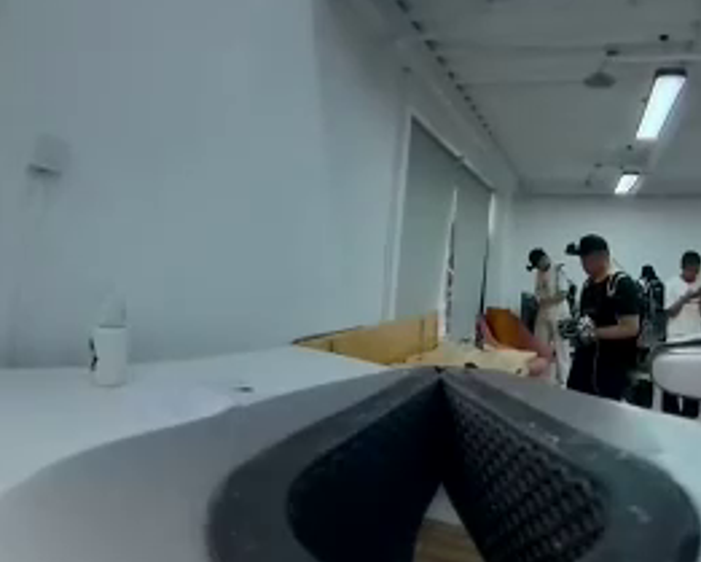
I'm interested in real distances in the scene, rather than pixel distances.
<question>I'd like to know the distance between the spot at pixel (235, 90) and the spot at pixel (122, 168).</question>
<answer>0.52m</answer>
<question>Distance from the spot at pixel (154, 52) to the spot at pixel (162, 9)?</question>
<answer>0.14m</answer>
<question>Estimate how far from the lens the spot at pixel (463, 324) is.</question>
<answer>5.11m</answer>
<question>which is deeper the spot at pixel (122, 168) or the spot at pixel (549, 149)</question>
<answer>the spot at pixel (549, 149)</answer>
<question>Tell me how far into the scene the spot at pixel (235, 90) sits, measured from the camera.</question>
<answer>1.37m</answer>
<question>Tell me the distance from the viewpoint to the spot at pixel (377, 92).</question>
<answer>2.22m</answer>
<question>If I drew a straight line from the spot at pixel (549, 149) to the spot at pixel (377, 92), how long would it be?</question>
<answer>2.93m</answer>
